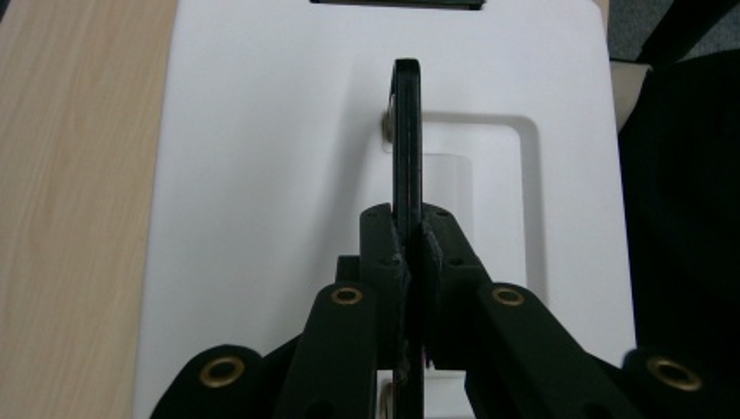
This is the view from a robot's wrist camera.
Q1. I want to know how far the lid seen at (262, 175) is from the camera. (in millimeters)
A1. 183 mm

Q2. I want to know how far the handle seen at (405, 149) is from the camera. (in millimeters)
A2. 114 mm

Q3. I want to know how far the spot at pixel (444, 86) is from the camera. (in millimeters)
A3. 197 mm

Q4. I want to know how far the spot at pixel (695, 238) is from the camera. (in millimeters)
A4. 341 mm

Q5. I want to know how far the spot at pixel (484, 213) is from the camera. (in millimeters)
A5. 192 mm

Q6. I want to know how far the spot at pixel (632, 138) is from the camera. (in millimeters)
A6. 406 mm

